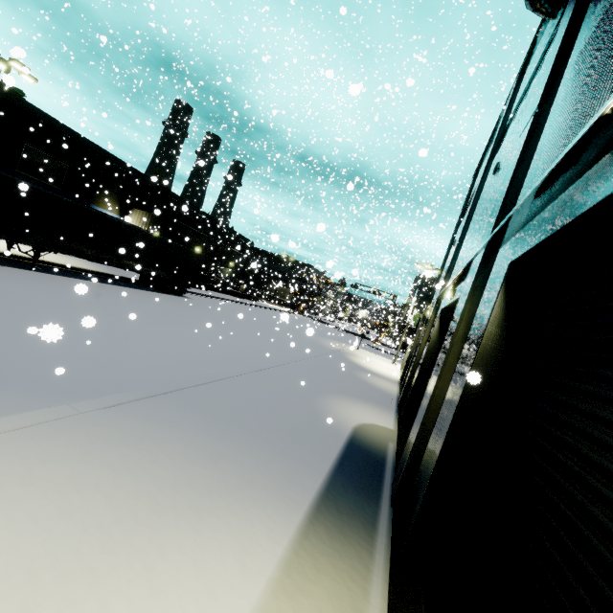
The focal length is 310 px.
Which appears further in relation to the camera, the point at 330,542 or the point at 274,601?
the point at 330,542

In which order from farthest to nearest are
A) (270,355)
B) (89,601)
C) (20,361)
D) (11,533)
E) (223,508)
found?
(270,355) > (20,361) > (223,508) > (11,533) > (89,601)

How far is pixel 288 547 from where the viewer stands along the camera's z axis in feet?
12.3

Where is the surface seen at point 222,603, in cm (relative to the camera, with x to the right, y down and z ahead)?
(-78, 276, 285)

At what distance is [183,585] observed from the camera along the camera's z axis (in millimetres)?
2875

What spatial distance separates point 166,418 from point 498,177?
10.6 m

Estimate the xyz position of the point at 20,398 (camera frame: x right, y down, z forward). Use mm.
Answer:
(-4817, 1557, 5164)

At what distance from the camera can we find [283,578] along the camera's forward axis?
3.31 meters

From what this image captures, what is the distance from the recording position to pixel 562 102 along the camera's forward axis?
4.57m

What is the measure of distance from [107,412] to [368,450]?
5624 millimetres

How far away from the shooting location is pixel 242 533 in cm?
371

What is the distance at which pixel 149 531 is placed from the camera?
330 cm

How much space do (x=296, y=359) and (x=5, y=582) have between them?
12824 millimetres

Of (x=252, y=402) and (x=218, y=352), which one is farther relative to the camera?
(x=218, y=352)

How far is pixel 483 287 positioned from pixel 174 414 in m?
6.10

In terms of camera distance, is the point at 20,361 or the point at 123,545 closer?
the point at 123,545

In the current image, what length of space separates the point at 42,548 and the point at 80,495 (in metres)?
0.69

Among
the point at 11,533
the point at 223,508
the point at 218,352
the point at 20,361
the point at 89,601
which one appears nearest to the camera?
the point at 89,601

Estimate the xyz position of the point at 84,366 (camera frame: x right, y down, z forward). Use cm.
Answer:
(-518, 140, 716)

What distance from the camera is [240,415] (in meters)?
6.87

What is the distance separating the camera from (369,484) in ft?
19.4

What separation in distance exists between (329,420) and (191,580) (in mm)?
3679

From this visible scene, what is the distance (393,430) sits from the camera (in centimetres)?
964
